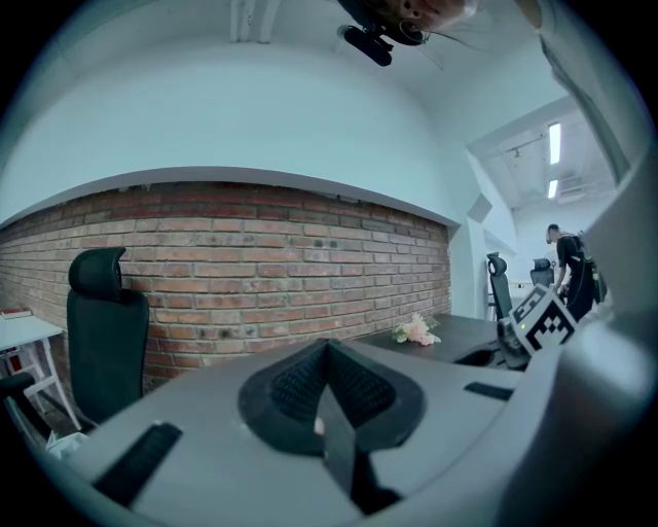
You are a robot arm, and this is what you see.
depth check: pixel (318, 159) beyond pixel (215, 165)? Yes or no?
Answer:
Yes
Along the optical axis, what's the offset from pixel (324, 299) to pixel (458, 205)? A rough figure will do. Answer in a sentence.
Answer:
Seen from the camera, pixel (458, 205) lies further off than pixel (324, 299) by about 32 centimetres.
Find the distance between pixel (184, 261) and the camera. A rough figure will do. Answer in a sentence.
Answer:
The distance from the camera to pixel (184, 261) comes out to 45 centimetres.
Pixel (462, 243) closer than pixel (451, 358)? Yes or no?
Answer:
No
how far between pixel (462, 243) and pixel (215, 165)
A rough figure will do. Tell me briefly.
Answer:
The distance separating pixel (462, 243) and pixel (215, 165) is roughly 153 centimetres.
